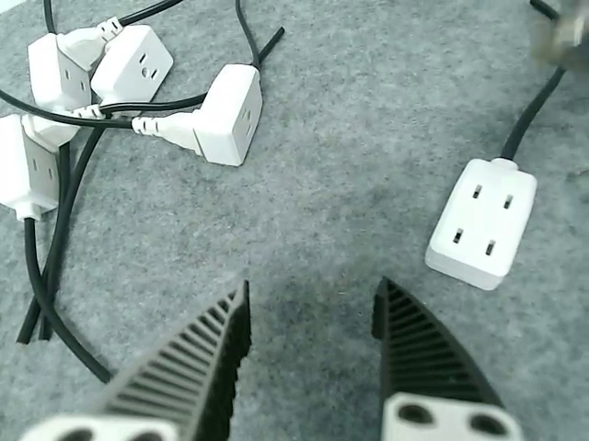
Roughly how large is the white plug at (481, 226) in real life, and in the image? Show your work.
Real size ≈ 5.7 cm
Edges: (459, 279), (509, 161)
Apparent size = √((509 - 459)² + (279 - 161)²) = 128 px
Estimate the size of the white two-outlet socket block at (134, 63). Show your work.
Real size ≈ 5.2 cm
Edges: (111, 103), (154, 31)
Apparent size = √((154 - 111)² + (103 - 31)²) = 84 px
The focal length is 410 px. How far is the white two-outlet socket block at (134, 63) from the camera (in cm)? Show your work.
Depth = focal length × real size / apparent size = 410 × 5.2 / 84 = 25.4 cm
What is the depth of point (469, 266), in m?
0.157
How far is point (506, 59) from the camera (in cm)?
22.2
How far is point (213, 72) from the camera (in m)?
0.261
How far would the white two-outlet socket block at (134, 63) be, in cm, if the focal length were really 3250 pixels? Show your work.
Depth = focal length × real size / apparent size = 3250 × 5.2 / 84 = 201.2 cm
